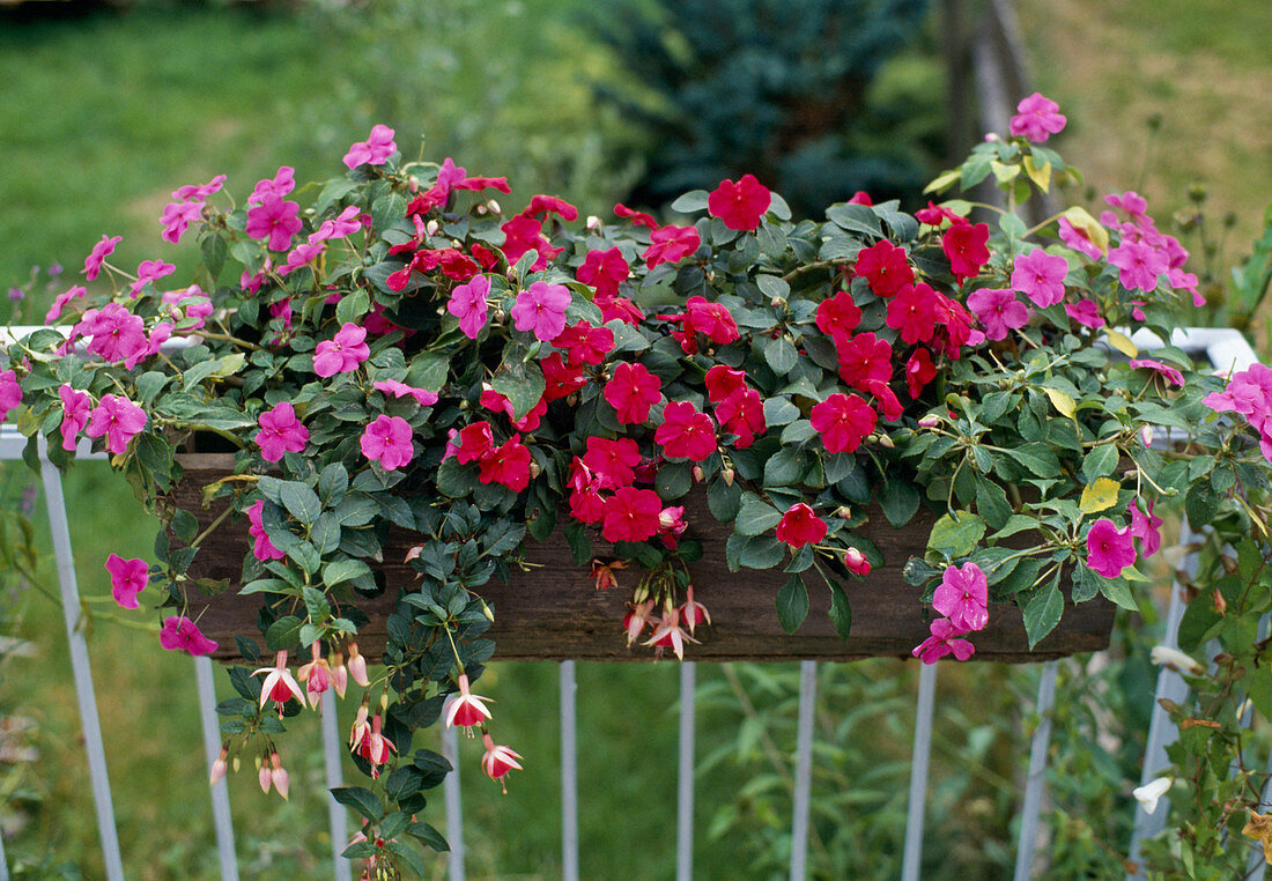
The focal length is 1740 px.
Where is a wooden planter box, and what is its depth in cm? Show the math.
Pixel: (599, 613)
Opposite edges: (199, 569), (1108, 633)
Span in pixels = sqrt((1108 - 199)^2 + (633 - 569)^2) = 911 px
Actual span ≈ 74.6 cm
Distance = focal length * actual span / span in pixels = 1740 * 74.6 / 911 = 142.5 cm
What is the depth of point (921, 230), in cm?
144.5
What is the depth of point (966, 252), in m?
1.384
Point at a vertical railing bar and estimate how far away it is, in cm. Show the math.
Pixel: (213, 753)
Opposite edges: (200, 656), (230, 880)
Span in pixels = sqrt((230 - 200)^2 + (880 - 656)^2) = 226 px
Actual span ≈ 20.7 cm
Distance = focal length * actual span / span in pixels = 1740 * 20.7 / 226 = 159.4 cm
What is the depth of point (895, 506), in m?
1.355
